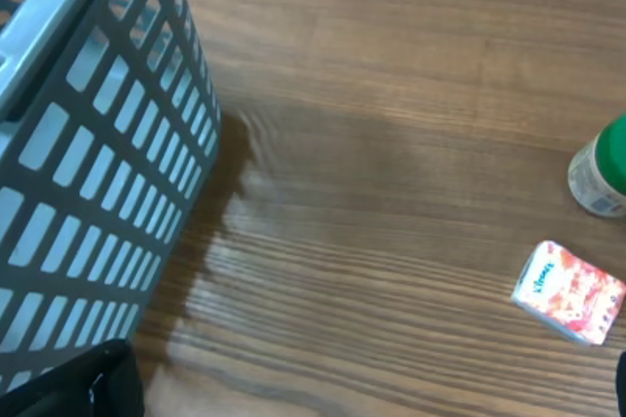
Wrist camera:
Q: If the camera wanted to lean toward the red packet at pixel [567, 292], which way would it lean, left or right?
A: Right.
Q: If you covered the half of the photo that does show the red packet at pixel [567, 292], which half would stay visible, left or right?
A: Left.
